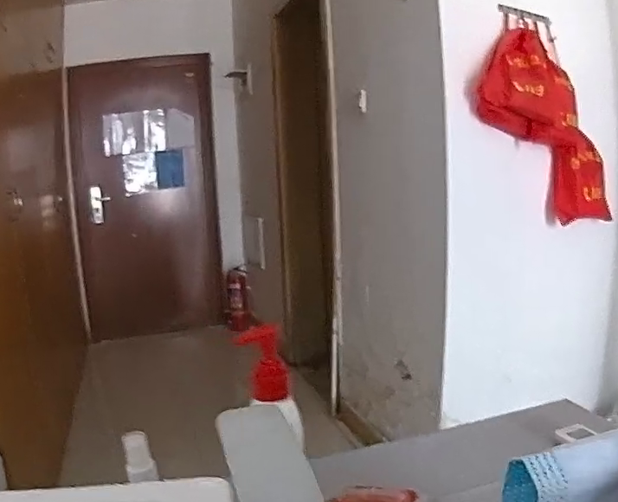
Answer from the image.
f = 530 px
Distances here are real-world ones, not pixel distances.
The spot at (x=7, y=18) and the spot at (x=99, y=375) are 83.9 in apart.
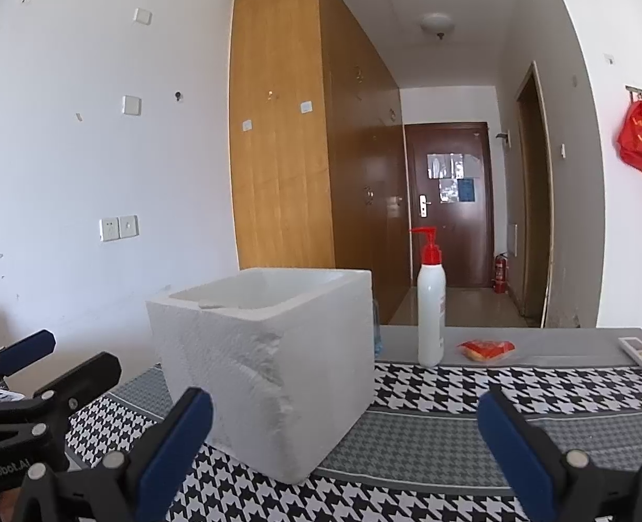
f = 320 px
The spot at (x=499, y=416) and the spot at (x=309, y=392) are 7.4 in apart.
